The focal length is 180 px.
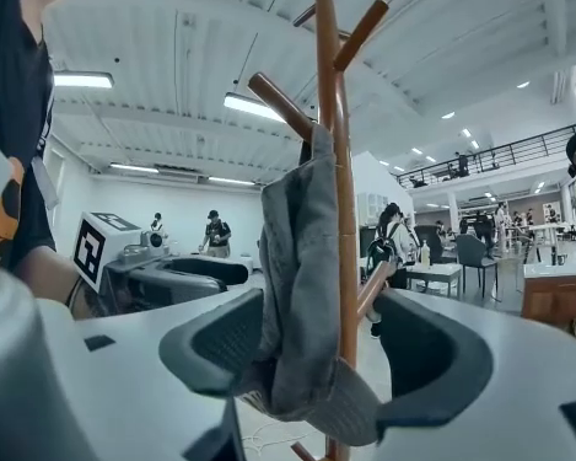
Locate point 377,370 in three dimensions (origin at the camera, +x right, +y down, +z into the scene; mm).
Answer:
(648, 1134, 1213)

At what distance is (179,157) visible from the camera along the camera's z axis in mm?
3923

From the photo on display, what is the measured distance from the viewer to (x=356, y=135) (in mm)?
2859

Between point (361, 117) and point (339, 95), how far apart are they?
2.826 metres

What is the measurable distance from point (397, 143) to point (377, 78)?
1599mm

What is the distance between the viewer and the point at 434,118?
1.684 m

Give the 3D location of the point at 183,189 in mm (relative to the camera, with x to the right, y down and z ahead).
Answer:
(-2789, -991, 4651)

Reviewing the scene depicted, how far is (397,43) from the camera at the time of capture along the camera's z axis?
3.242 feet

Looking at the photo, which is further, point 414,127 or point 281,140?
point 281,140

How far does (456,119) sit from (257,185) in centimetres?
466.3

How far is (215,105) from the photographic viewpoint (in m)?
2.189

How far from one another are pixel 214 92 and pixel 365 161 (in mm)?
3148

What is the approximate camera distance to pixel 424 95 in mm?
1560

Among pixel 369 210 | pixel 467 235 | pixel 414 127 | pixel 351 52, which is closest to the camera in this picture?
pixel 351 52

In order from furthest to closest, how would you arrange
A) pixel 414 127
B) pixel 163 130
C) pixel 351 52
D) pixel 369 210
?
pixel 369 210 → pixel 163 130 → pixel 414 127 → pixel 351 52

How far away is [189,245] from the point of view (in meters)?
4.910

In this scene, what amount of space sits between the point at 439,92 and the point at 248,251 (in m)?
5.434

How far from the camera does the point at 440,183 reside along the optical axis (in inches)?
197.00

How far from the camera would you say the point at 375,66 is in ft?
4.371

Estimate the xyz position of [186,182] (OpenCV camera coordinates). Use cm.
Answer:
(-272.1, -118.1, 461.7)

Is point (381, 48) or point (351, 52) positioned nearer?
point (351, 52)

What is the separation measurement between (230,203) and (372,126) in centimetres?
402.8

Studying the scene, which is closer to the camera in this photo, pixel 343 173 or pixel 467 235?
pixel 343 173
